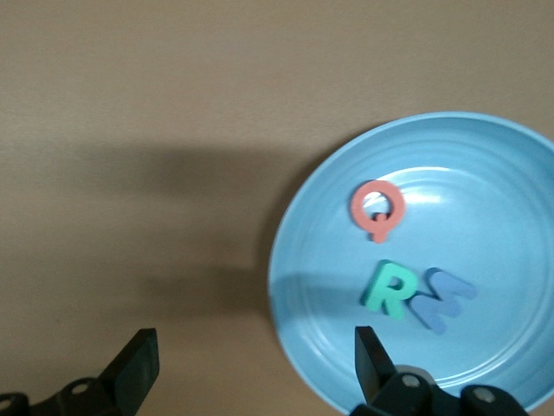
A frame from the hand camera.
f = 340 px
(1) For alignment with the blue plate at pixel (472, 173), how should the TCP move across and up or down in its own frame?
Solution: 12.8 centimeters to the right; 7.6 centimeters up
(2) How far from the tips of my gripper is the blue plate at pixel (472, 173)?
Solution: 15.5 centimeters
